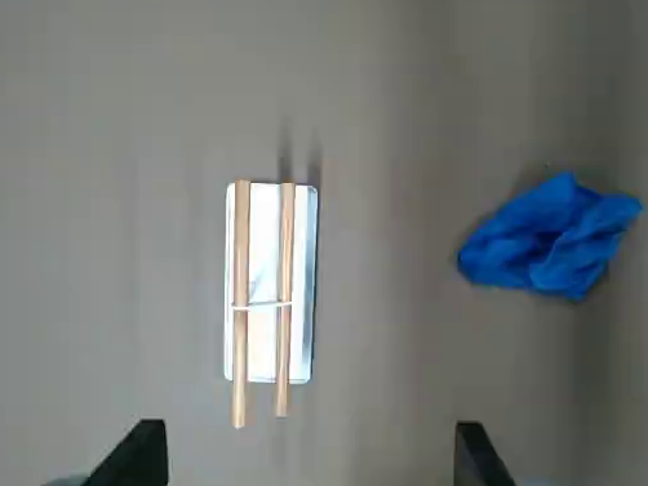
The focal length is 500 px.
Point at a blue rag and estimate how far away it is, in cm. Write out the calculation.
Pixel: (551, 240)
Edge pixels: (501, 207), (603, 270)
Apparent size = sqrt((603 - 501)**2 + (270 - 207)**2) = 120 px
Physical size ~ 14.7 cm
Depth = focal length * physical size / apparent size = 500 * 14.7 / 120 = 61.2 cm
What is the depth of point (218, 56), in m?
0.572
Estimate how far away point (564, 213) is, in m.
0.592
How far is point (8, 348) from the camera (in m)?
0.606
